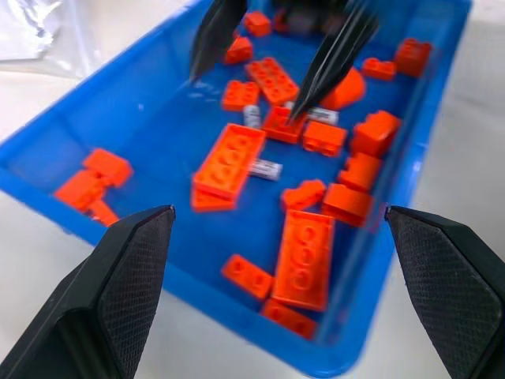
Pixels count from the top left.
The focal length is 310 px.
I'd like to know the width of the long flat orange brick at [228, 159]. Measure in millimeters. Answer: 31 mm
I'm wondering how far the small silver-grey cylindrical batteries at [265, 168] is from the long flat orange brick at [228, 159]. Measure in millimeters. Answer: 29 mm
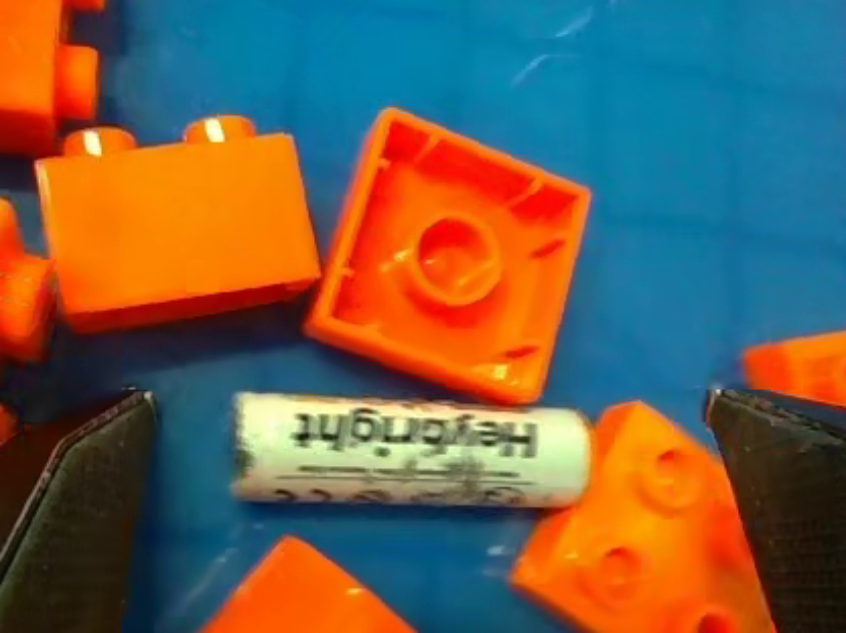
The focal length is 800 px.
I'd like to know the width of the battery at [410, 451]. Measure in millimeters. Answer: 13 mm
